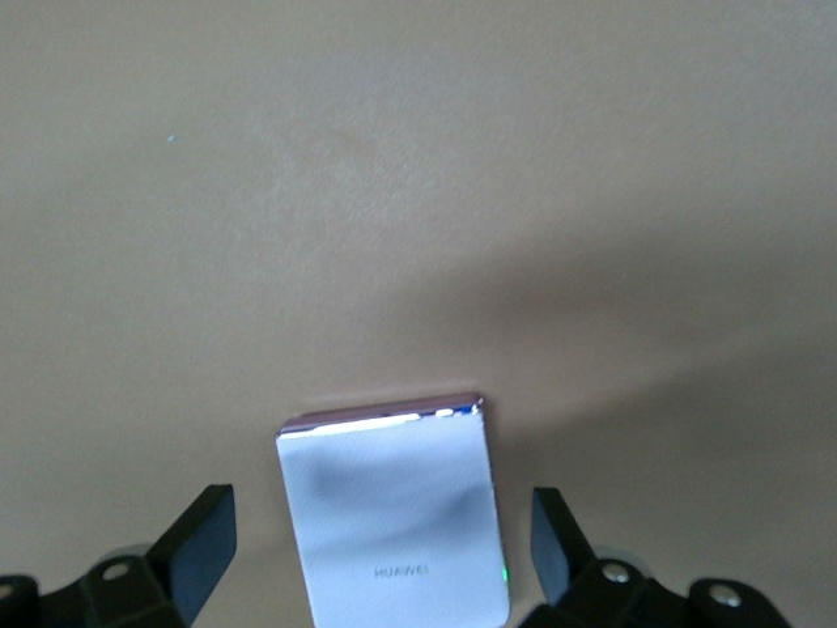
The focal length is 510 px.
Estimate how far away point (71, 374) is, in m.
0.207
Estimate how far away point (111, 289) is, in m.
0.199
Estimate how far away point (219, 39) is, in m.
0.179
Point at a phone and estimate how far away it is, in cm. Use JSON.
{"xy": [390, 487], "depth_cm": 17.9}
